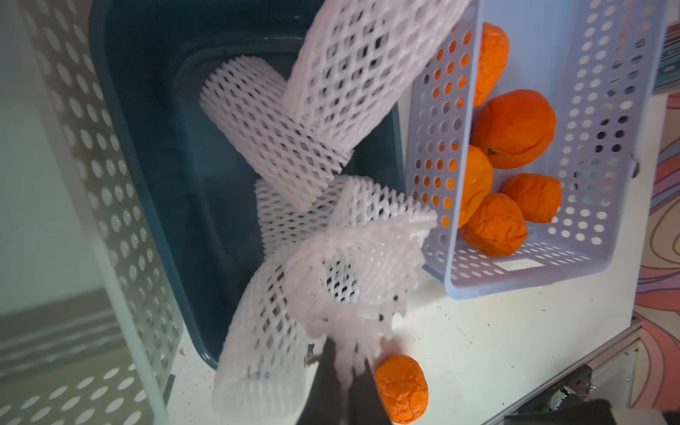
**Please tell me whether the lilac basket seen at (606, 146) or the dark blue bin seen at (146, 154) is farther from the camera.
[A] the dark blue bin [B] the lilac basket**
B

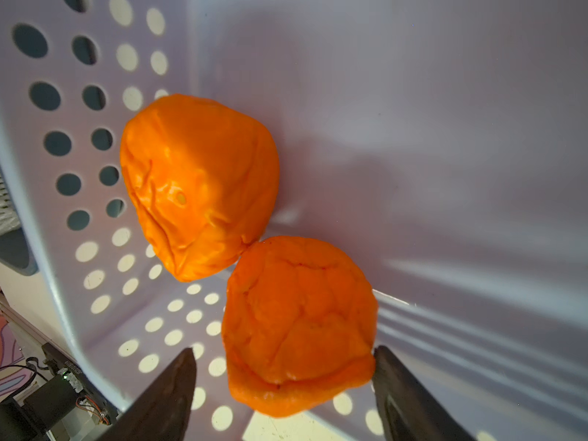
**Please tell me whether the surface at (128, 303) or the surface at (544, 196) is farther from the camera.
[A] the surface at (128, 303) [B] the surface at (544, 196)**
A

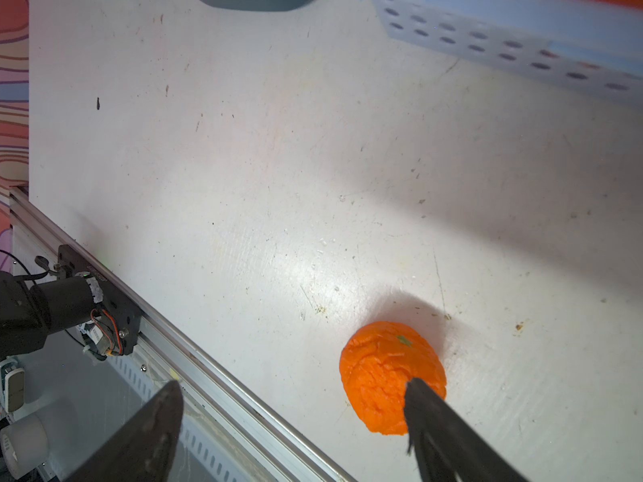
**Please tell me whether the scuffed white table seen at (258, 167) or the bare orange seen at (388, 371) is farther from the camera.
[A] the bare orange [B] the scuffed white table**
B

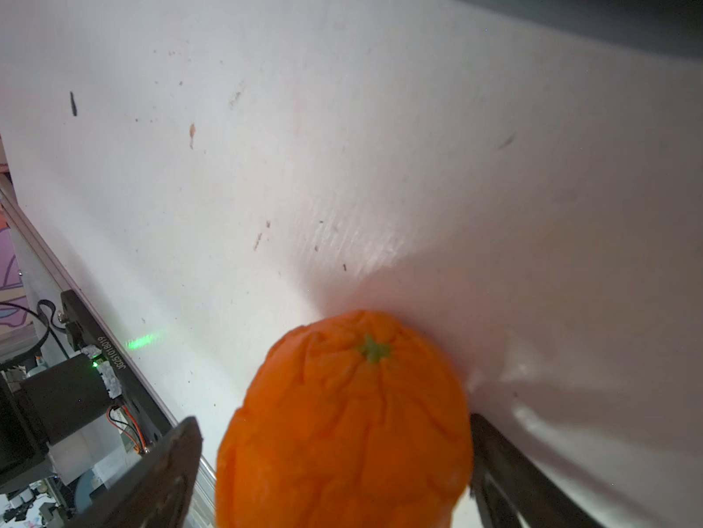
**Please tell me whether the surface at (122, 264) or the surface at (547, 491) is farther from the camera.
[A] the surface at (122, 264) [B] the surface at (547, 491)**
A

